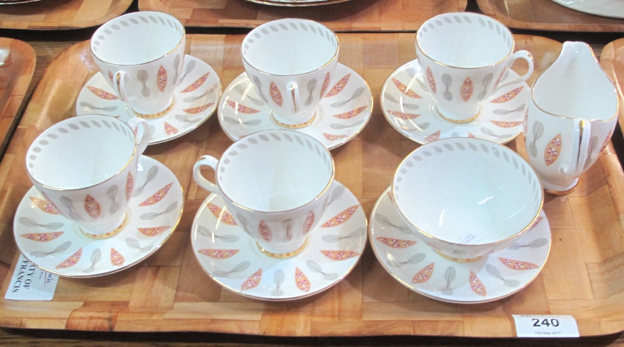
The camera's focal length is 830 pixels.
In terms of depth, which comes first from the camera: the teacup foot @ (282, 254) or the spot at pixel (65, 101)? The teacup foot @ (282, 254).
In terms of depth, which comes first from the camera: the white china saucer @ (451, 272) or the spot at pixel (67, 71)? The white china saucer @ (451, 272).
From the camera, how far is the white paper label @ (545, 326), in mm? 636 mm.
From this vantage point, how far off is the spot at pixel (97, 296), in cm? 67.8 cm.
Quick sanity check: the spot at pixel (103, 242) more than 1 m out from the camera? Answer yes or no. No.
